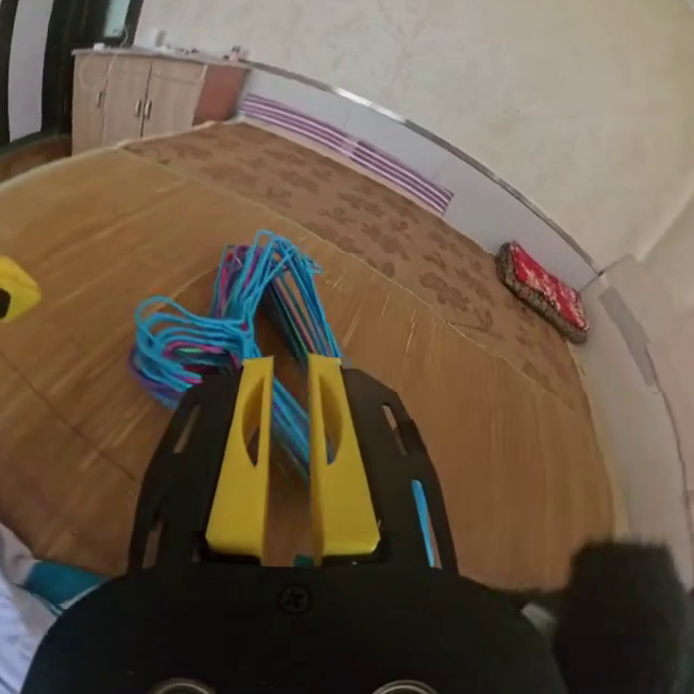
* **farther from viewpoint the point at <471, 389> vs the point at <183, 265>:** point at <471, 389>
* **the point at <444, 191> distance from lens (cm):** 157.1
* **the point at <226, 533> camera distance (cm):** 5.5
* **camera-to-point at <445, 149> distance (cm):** 143.7
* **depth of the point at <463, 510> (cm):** 48.7
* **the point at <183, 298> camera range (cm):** 49.0
